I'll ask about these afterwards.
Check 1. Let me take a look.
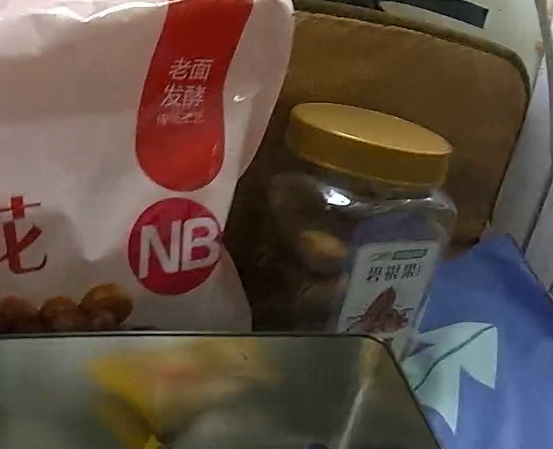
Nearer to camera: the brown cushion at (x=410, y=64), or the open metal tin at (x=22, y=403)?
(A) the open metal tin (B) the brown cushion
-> A
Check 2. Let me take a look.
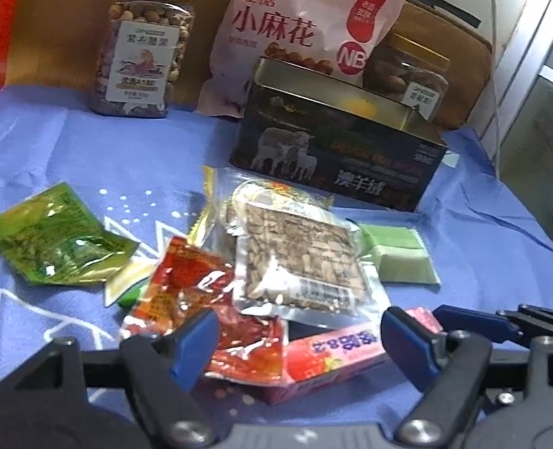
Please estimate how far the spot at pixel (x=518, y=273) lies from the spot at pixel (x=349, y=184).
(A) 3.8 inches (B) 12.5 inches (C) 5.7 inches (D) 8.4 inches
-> D
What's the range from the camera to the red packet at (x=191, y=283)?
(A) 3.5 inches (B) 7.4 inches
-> B
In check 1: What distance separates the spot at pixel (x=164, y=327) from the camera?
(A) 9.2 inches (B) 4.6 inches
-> A
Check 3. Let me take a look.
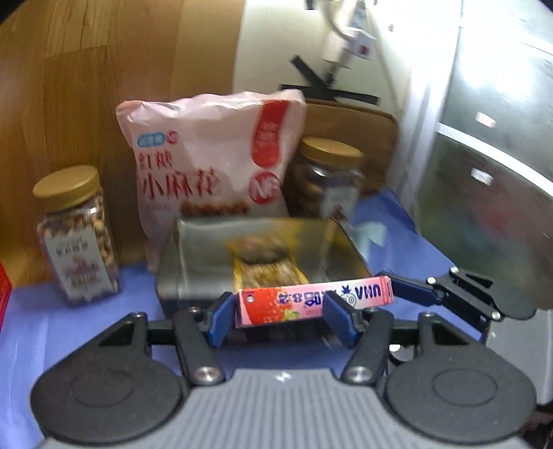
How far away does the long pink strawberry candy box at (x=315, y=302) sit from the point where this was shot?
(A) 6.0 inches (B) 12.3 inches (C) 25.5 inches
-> A
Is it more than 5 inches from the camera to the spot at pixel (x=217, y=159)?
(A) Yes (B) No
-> A
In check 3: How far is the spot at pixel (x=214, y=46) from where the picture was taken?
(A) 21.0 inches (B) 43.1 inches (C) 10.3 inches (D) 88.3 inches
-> C
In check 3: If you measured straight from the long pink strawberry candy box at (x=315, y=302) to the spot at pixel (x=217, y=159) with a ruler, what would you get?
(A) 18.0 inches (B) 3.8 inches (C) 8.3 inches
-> C
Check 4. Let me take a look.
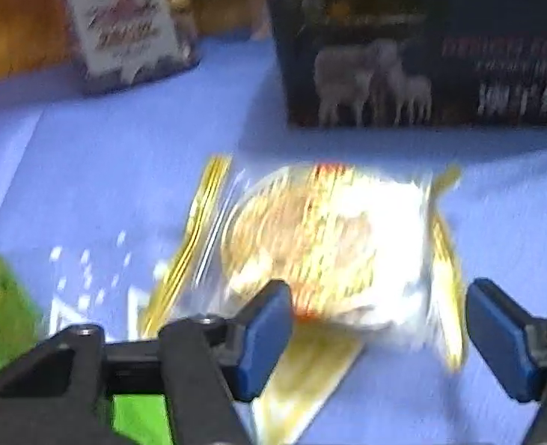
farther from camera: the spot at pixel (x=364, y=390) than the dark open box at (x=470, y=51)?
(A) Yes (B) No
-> B
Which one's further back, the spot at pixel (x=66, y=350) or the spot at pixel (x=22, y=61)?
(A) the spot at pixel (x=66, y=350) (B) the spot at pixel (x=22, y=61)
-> B
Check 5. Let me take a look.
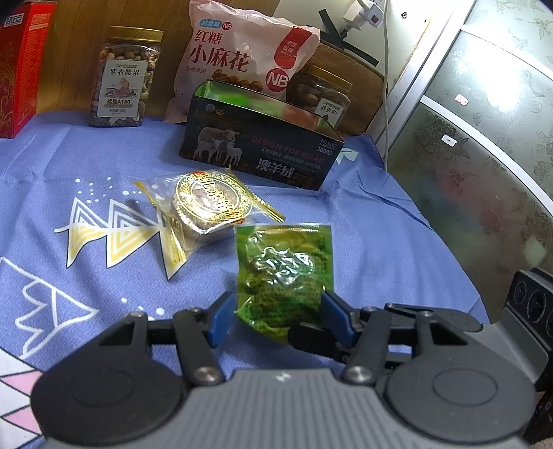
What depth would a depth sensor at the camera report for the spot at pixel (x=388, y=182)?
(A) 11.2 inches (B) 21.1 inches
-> B
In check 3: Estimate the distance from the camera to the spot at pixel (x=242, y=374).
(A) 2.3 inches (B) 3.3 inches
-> A
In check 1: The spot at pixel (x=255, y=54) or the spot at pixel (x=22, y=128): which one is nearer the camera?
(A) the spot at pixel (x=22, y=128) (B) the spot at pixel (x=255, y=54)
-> A
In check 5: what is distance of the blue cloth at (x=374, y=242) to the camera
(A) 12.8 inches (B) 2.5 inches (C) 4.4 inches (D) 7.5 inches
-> A
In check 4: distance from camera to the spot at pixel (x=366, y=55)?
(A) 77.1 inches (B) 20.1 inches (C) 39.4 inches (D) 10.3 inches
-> D
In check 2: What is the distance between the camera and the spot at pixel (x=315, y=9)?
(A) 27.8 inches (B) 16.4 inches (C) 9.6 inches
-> B
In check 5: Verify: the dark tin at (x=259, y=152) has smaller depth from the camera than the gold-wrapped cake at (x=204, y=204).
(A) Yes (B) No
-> B
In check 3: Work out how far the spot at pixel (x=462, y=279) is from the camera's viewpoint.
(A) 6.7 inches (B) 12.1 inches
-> A
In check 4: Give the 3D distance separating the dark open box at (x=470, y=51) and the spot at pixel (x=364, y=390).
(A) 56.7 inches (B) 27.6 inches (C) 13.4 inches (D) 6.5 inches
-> D
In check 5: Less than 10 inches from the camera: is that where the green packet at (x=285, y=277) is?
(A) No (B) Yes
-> B
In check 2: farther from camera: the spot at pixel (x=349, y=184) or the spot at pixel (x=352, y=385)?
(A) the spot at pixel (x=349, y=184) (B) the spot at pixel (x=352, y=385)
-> A
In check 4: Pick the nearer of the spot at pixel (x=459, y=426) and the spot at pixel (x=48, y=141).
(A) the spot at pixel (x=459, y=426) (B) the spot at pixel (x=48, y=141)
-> A
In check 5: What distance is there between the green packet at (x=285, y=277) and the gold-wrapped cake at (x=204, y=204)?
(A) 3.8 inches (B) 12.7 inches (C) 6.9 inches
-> A
